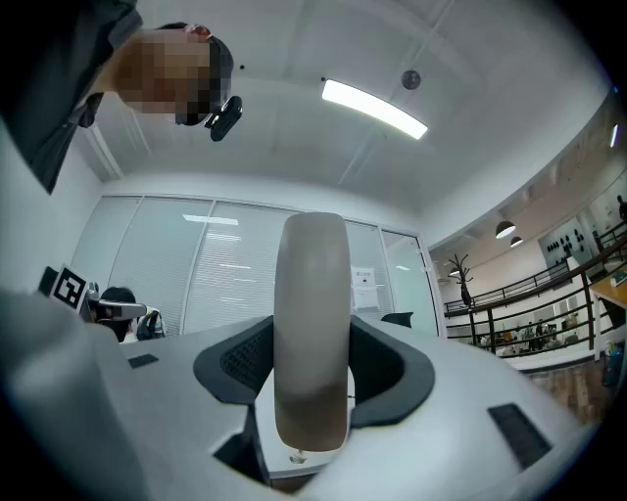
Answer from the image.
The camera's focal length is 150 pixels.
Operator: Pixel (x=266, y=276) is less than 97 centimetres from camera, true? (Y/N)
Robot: N
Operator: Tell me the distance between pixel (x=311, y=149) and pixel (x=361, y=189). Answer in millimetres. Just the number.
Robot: 1016
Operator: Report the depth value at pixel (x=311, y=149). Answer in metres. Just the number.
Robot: 2.051
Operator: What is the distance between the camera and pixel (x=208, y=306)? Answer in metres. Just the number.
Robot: 1.050
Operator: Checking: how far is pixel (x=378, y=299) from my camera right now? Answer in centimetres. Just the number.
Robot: 151.7
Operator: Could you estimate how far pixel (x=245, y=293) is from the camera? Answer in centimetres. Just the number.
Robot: 119.6
